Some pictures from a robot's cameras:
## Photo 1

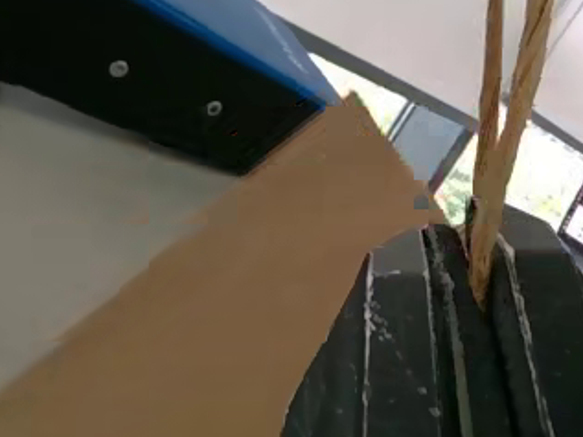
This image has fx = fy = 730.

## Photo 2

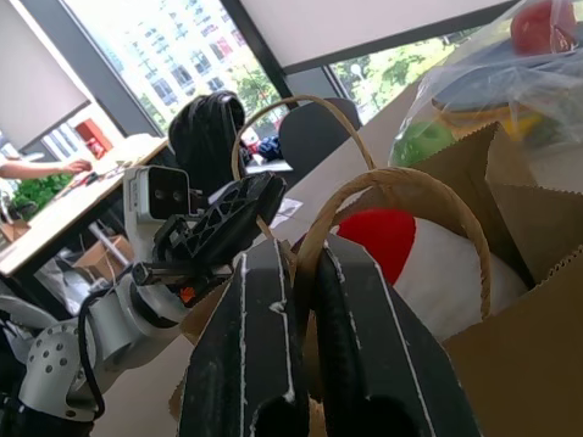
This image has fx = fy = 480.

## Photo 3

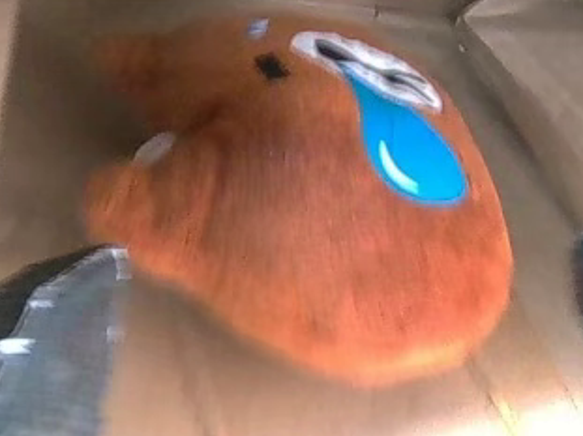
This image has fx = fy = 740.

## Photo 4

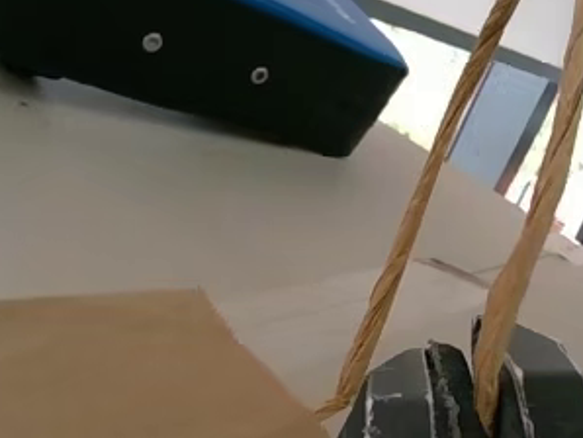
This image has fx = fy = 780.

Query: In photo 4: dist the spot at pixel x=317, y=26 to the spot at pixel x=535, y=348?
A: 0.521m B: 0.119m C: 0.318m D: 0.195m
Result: A
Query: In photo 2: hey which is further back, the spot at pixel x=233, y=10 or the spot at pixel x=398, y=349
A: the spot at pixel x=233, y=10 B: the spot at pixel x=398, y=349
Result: A
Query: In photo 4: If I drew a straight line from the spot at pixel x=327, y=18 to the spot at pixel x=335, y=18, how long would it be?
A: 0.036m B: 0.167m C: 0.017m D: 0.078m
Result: C
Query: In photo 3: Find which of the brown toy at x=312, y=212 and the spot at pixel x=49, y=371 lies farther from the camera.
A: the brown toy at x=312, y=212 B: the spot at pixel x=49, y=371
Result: A
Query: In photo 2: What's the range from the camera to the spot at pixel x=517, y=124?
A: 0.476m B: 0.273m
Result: A
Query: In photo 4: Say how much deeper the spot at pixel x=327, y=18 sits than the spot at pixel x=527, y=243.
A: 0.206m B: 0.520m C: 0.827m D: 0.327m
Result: B
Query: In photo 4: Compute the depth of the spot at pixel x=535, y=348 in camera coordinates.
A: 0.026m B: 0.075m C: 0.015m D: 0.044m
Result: B
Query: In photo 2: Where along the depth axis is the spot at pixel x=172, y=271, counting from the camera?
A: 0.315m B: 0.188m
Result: A
